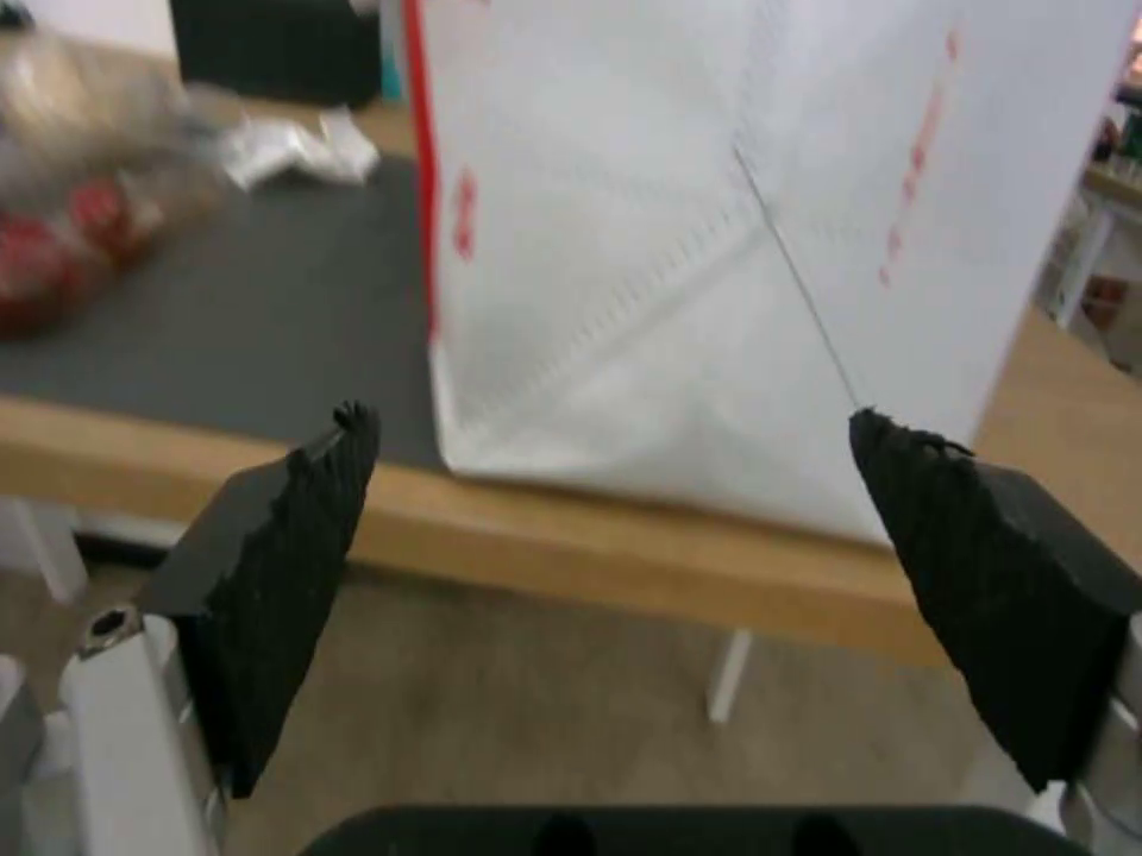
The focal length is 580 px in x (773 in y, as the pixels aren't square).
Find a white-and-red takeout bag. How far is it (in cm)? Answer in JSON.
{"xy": [761, 237], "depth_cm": 19.5}
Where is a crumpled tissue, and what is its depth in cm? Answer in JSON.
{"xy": [293, 149], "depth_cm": 48.7}
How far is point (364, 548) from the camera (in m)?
0.25
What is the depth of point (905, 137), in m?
0.18
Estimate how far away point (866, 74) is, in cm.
17.7
